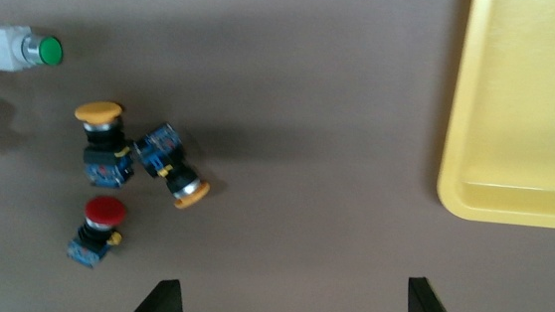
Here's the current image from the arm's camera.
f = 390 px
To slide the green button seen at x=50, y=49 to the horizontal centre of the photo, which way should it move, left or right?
right
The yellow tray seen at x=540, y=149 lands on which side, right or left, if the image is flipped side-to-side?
left
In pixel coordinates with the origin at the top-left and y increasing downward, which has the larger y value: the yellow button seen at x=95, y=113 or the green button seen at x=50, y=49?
the yellow button
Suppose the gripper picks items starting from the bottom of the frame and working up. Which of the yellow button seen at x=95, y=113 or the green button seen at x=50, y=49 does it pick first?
the yellow button
